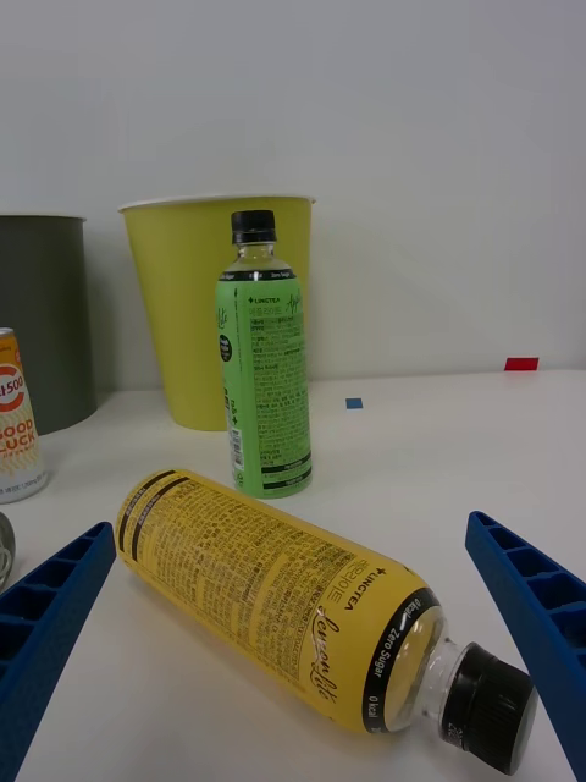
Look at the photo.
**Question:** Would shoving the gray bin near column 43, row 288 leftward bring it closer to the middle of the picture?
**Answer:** no

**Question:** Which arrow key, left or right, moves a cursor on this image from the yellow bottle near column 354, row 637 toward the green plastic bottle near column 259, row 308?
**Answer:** left

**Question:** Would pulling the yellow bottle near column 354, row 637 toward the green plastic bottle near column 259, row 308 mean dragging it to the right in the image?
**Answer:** no

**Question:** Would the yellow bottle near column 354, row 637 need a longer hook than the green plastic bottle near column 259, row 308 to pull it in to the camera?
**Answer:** no

